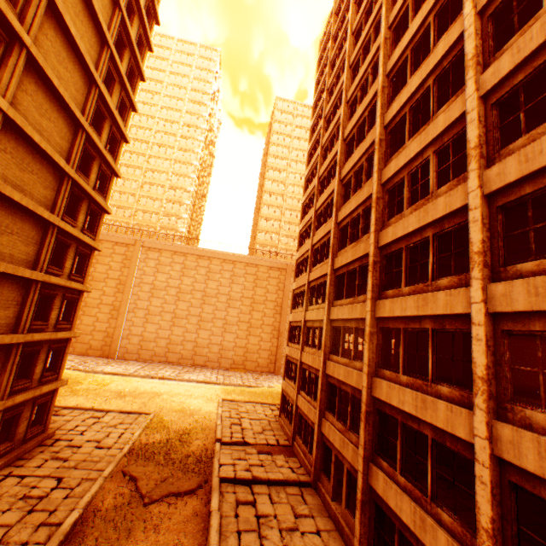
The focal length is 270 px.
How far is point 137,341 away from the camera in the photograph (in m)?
41.4

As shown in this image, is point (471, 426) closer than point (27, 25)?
Yes

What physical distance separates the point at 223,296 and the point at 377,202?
3574 cm

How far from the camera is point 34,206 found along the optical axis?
42.2ft

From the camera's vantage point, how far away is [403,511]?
26.3ft

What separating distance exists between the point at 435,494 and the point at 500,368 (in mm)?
4069

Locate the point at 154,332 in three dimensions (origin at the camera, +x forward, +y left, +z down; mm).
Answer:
(42094, 18219, 9142)

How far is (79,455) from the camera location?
1540 centimetres

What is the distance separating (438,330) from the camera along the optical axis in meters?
8.05

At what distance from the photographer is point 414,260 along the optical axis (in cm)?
1383

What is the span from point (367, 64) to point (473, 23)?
9.55 metres

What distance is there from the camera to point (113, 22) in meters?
17.3

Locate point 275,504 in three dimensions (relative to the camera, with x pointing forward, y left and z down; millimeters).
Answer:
(12477, -136, 10586)

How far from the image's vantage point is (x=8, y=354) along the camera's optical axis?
1318 centimetres

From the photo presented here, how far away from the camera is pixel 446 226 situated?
8281mm

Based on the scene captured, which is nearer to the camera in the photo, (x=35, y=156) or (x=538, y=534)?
(x=538, y=534)

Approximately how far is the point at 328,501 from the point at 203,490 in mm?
6018

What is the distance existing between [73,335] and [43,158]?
35.9 ft

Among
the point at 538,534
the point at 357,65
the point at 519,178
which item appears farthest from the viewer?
the point at 357,65

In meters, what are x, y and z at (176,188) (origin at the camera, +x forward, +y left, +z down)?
(56.31, 19.97, -17.51)

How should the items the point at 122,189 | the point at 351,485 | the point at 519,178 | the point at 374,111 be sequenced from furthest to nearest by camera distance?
the point at 122,189, the point at 374,111, the point at 351,485, the point at 519,178

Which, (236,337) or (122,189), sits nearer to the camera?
(236,337)

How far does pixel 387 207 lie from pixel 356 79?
11407 mm
